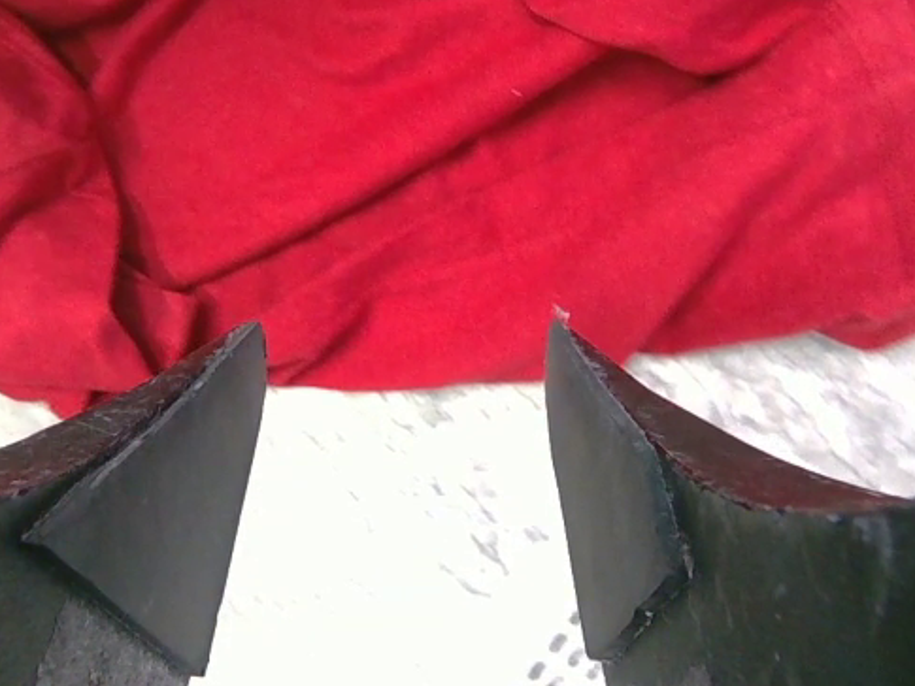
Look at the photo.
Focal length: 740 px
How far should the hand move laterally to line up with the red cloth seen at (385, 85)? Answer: 1.4 centimeters left.
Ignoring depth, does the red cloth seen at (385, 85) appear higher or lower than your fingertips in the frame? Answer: Higher.
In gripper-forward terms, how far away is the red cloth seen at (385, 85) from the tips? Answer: 16.8 centimeters.
